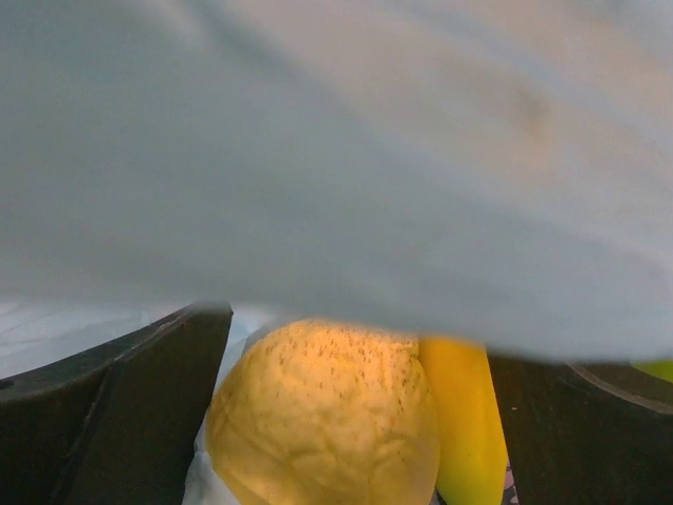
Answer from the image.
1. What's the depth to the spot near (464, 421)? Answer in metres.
0.132 m
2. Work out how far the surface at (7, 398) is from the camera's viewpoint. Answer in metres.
0.071 m
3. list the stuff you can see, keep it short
whitish plastic, round yellow fruit, smooth yellow object, dark gripper fingers, bit of green
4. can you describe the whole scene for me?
a blurry, whitish sheet that looks like plastic hangs across the top of the view. below it, a round yellow fruit with a wrinkled, speckled skin sits between two dark gripper fingers, next to a smooth yellow object. a bit of green peeks out at the right edge.
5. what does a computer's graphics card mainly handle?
rendering images and video
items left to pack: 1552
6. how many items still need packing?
1552 items
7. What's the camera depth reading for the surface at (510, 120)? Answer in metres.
0.188 m
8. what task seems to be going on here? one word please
grasping
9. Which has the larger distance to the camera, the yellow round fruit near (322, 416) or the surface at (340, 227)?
the surface at (340, 227)
